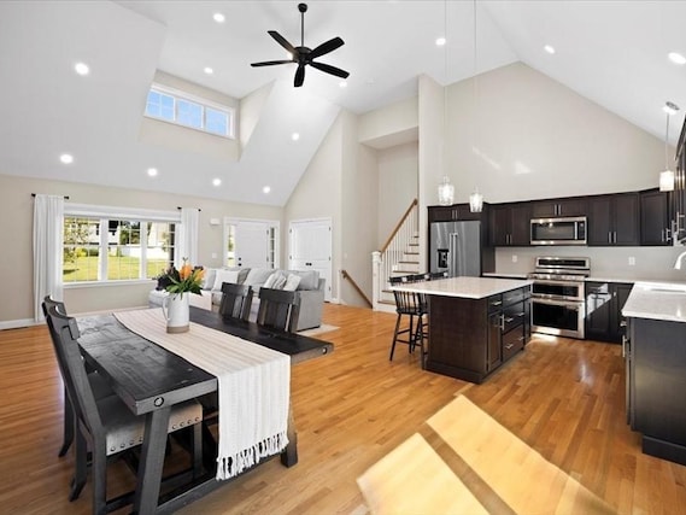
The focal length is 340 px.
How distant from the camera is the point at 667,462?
2.16 meters

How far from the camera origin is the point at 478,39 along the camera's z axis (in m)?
5.65

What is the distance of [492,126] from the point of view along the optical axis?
6.61 m

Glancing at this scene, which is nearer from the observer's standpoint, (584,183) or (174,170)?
(584,183)

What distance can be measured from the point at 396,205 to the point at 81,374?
26.4 feet

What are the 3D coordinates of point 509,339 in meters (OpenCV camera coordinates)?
(1.87, 0.92, 3.87)

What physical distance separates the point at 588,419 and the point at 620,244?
11.3 feet

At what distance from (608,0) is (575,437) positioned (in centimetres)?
333

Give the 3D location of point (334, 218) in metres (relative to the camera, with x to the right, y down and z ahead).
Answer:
(-0.21, -0.95, 8.41)

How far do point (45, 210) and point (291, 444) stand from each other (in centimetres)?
670

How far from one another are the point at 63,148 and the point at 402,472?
7276 millimetres

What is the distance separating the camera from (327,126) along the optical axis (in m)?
8.38

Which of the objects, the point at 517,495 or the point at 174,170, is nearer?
the point at 517,495

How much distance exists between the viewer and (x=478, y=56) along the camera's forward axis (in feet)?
20.2

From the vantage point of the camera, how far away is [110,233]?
7.08m

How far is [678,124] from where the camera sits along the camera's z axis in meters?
4.12

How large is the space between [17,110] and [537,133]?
849 cm

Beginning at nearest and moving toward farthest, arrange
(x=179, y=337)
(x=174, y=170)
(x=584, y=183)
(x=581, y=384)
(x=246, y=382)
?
(x=246, y=382), (x=179, y=337), (x=581, y=384), (x=584, y=183), (x=174, y=170)

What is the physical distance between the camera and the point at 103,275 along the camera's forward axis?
6984 millimetres

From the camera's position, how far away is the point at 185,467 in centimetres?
209

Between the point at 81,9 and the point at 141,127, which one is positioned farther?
the point at 141,127

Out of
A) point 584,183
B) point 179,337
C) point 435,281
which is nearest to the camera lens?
point 179,337

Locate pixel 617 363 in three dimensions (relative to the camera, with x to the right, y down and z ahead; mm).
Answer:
(3160, 1220, 3975)
